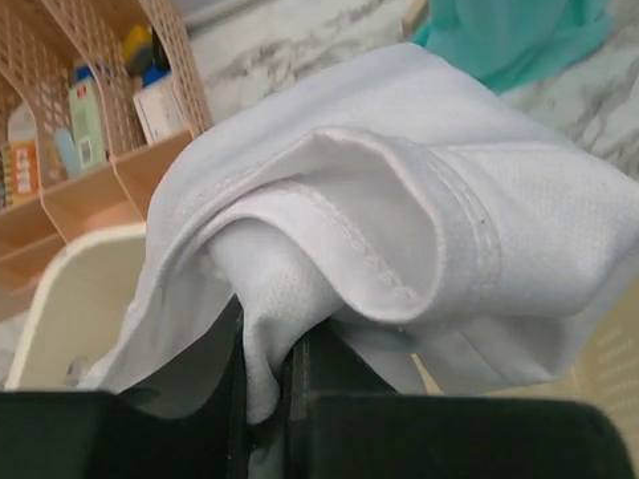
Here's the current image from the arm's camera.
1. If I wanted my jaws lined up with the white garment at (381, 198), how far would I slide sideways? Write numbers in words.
Twenty-one millimetres right.
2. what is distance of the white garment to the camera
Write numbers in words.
Ninety-eight millimetres.
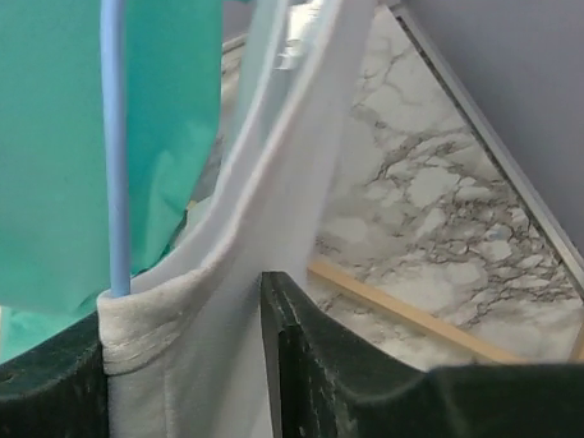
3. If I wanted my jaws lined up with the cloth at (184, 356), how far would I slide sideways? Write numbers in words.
Six millimetres left.
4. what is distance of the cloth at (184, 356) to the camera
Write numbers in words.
One hundred twenty-seven millimetres.
